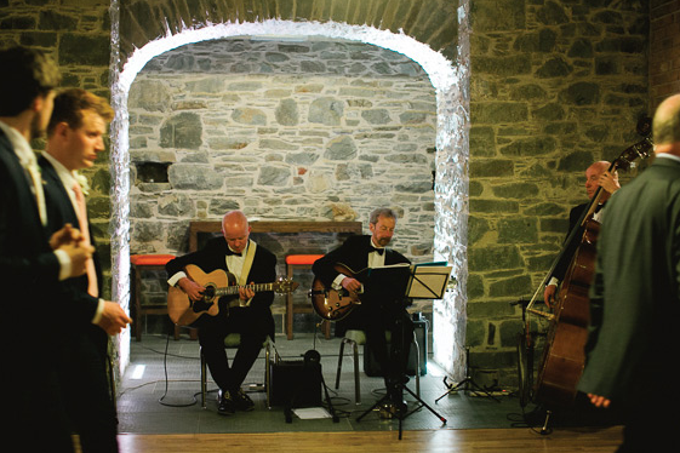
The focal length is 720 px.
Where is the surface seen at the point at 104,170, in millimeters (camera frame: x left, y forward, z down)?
(1657, 5105, -397)

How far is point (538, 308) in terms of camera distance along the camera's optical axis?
18.6ft

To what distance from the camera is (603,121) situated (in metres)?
5.74

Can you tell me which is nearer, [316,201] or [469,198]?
[469,198]

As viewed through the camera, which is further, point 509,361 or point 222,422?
point 509,361

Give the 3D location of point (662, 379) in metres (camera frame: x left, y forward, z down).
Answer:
(-0.98, 2.20, 0.47)

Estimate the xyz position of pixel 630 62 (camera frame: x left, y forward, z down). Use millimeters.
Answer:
(-2310, 5766, -1304)

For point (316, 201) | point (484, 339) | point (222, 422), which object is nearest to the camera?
point (222, 422)

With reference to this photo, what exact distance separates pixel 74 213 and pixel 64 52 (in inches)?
122

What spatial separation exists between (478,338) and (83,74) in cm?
352

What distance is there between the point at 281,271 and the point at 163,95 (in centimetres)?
235

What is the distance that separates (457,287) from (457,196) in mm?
744

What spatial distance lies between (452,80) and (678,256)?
4038mm

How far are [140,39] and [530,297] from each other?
359 cm

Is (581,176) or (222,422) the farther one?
(581,176)

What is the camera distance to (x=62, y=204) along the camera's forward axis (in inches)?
91.4

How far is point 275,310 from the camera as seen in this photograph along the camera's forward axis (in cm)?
822

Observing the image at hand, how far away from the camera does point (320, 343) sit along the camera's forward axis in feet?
25.1

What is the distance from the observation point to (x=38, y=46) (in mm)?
5059

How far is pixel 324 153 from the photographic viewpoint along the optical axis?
27.0 ft

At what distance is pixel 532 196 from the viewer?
567 centimetres

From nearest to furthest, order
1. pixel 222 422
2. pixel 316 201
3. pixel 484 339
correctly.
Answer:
pixel 222 422 → pixel 484 339 → pixel 316 201

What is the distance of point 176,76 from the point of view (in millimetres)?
7982
